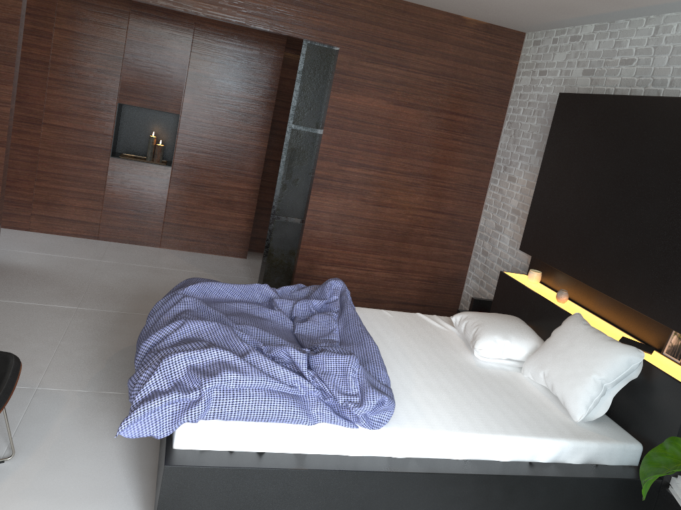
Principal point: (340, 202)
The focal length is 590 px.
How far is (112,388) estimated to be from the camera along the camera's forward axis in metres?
3.05

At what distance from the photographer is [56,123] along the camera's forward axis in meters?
5.23

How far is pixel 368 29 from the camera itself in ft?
14.8

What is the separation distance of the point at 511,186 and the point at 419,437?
108 inches

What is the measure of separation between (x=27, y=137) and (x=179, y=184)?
136 cm

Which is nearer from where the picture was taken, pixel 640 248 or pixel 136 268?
pixel 640 248

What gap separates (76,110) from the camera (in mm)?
5249

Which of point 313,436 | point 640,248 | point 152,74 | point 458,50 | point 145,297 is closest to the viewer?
point 313,436

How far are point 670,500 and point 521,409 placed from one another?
0.70 metres

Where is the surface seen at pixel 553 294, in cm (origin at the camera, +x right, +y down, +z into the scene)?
(136, 59, 374)

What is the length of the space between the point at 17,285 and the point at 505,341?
10.8 ft

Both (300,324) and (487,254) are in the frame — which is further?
(487,254)

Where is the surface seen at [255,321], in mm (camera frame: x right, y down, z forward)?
(-427, 596, 2937)

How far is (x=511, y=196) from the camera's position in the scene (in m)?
4.65

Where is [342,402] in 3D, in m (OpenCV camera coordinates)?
(0.01, 0.78, 2.28)

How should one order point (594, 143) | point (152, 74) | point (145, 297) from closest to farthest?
point (594, 143) < point (145, 297) < point (152, 74)

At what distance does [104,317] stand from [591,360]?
2962mm

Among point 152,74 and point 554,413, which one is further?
point 152,74

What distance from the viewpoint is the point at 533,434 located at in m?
2.56

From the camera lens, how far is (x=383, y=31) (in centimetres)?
453

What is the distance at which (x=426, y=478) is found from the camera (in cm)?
229

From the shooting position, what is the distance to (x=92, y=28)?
5.15 meters

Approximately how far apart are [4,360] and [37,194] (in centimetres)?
343
